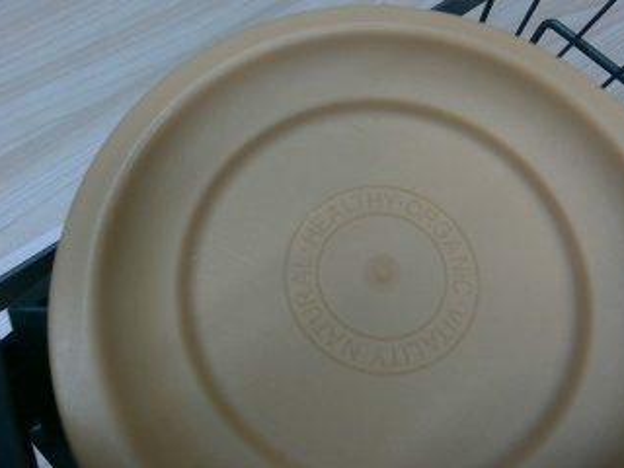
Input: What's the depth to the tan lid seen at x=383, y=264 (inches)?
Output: Approximately 2.1 inches.
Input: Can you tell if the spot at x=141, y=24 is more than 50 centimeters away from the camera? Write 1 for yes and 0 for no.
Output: 0
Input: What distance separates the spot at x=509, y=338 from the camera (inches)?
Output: Close to 2.0 inches.
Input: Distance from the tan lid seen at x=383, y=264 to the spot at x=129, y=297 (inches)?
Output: That's roughly 1.2 inches.
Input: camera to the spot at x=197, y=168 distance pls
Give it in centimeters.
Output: Somewhere near 5.6 centimeters.
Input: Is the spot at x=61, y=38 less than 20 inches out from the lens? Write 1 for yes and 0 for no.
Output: 1
